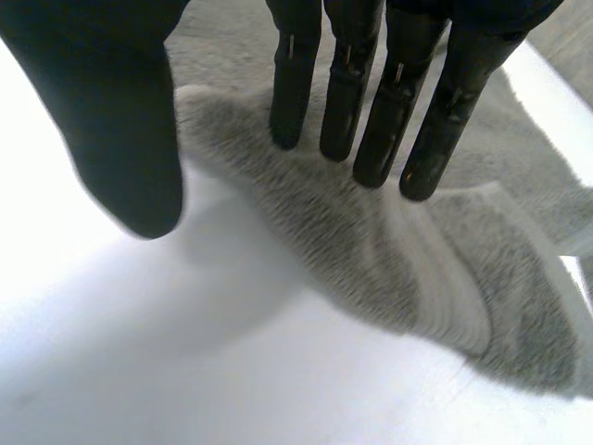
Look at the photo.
- Calculate the distance from point [538, 80] to point [365, 392]. Answer in centimeters. Just the number.
= 56.0
- Is point [270, 300] at a shallower depth than point [536, 67]?
= Yes
- From where the camera sits, does point [568, 46] lie nearer than point [365, 392]?
= No
- Which one is more distant from the lens: point [271, 301] or point [538, 80]?
= point [538, 80]
- If I'm looking through this camera, how far away is point [340, 320], in centimeters? Just the number.
= 17.2
- Report the point-to-point distance between point [270, 300] and point [536, 67]. Answer in centimeters. Just the number.
= 60.1
